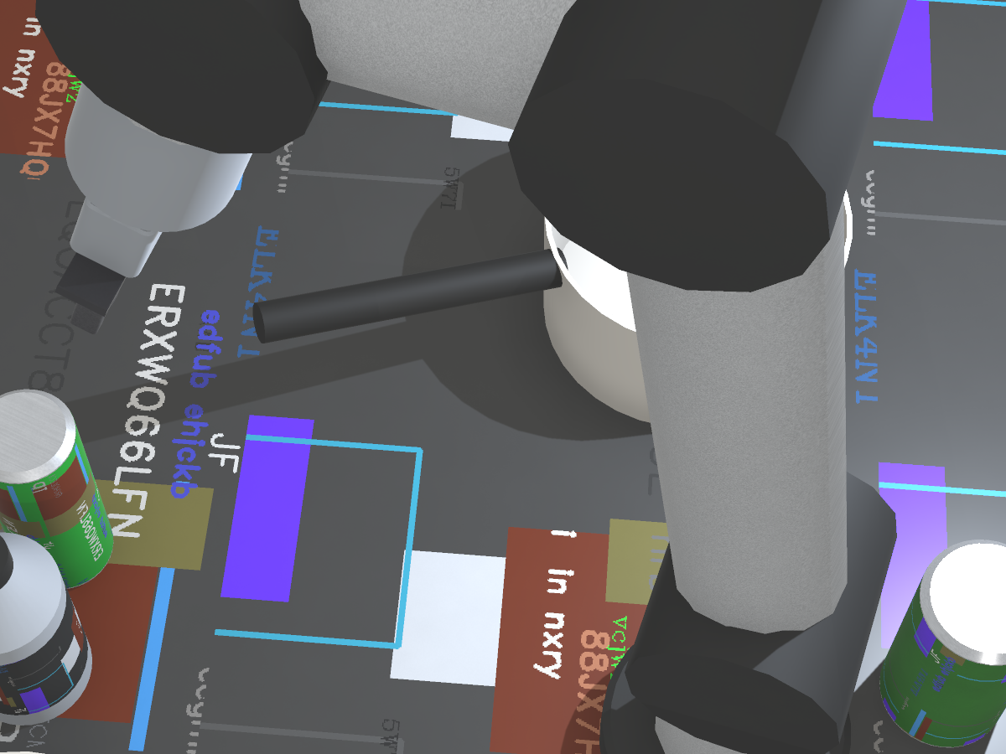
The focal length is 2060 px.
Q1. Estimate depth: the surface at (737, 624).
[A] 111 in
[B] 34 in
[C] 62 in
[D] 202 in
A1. [B]

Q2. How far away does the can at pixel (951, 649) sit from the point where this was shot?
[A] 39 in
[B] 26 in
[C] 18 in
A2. [A]

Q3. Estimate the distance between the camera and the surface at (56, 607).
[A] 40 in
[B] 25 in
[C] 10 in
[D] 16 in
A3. [A]

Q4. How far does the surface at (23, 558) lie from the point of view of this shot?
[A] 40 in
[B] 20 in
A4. [A]

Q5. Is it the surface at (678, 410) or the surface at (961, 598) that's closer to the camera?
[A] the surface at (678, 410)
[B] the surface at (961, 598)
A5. [A]

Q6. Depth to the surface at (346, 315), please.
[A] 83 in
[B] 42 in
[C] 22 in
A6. [B]

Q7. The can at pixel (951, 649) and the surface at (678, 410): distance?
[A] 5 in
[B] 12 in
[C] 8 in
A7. [B]

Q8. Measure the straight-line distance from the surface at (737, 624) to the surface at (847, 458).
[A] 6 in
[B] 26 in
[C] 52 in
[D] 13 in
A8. [D]

